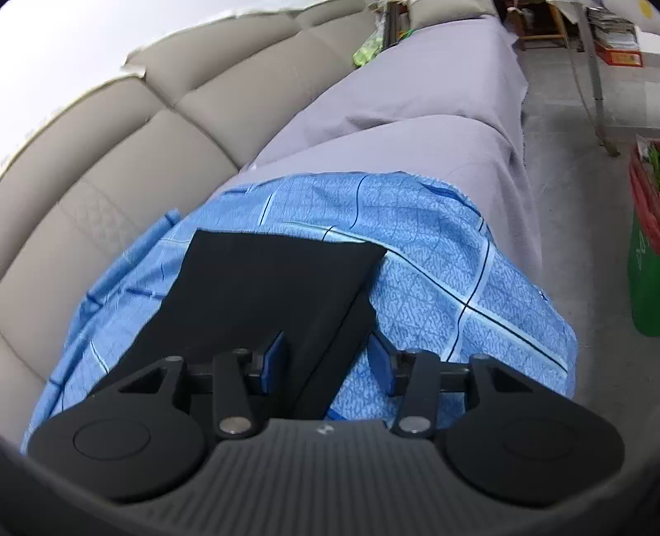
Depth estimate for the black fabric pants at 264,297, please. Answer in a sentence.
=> The distance from the camera to the black fabric pants at 264,297 is 17.3 centimeters.
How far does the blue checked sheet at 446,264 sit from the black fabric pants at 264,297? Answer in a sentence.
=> The distance from the black fabric pants at 264,297 to the blue checked sheet at 446,264 is 10.2 centimeters.
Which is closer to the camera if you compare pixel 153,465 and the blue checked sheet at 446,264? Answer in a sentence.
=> Of pixel 153,465 and the blue checked sheet at 446,264, the camera is closer to pixel 153,465.
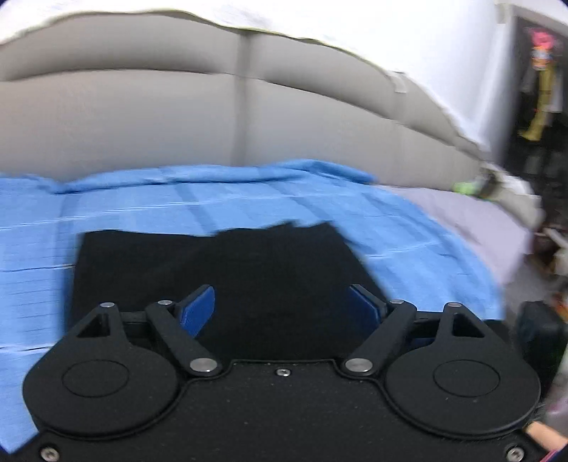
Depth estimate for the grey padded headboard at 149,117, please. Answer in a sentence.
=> The distance from the camera to the grey padded headboard at 149,117 is 45.3 centimeters.
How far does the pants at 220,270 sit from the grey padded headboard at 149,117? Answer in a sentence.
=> The distance from the grey padded headboard at 149,117 to the pants at 220,270 is 37.9 centimeters.
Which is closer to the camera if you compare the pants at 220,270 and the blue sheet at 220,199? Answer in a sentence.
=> Of the pants at 220,270 and the blue sheet at 220,199, the camera is closer to the pants.
